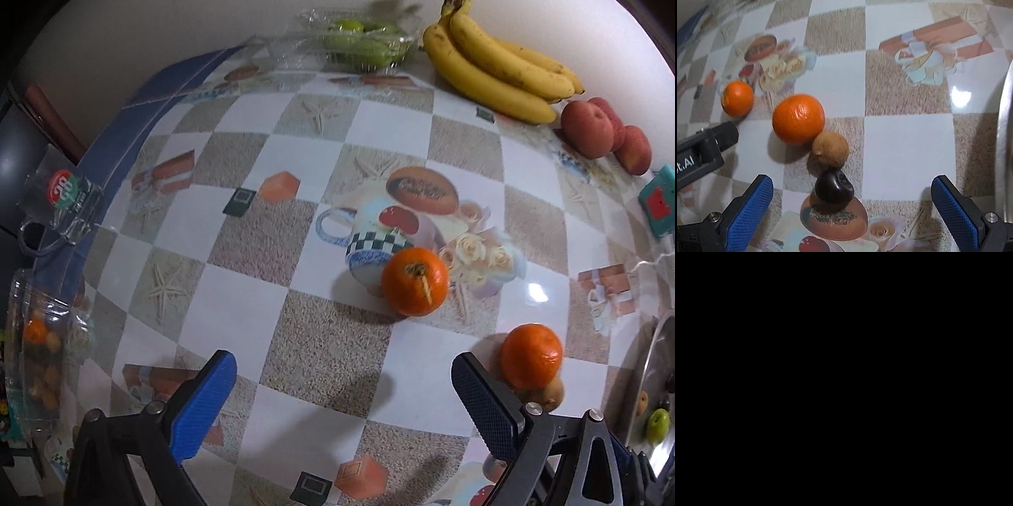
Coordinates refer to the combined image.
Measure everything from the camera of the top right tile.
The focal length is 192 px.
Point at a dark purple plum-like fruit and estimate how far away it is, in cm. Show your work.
Position in the image: (835, 186)
Opposite edges: (820, 174), (848, 202)
Apparent size = √((848 - 820)² + (202 - 174)²) = 40 px
True size ≈ 2.6 cm
Distance from the camera = focal length · true size / apparent size = 192 · 2.6 / 40 = 12.5 cm
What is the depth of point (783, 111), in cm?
12.6
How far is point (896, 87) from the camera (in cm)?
14.5
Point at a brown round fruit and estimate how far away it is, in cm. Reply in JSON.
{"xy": [830, 148], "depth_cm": 12.2}
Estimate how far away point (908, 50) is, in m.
0.150
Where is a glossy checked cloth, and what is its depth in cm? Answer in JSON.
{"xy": [902, 126], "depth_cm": 13.5}
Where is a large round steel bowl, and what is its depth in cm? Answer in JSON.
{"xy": [1008, 111], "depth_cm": 8.7}
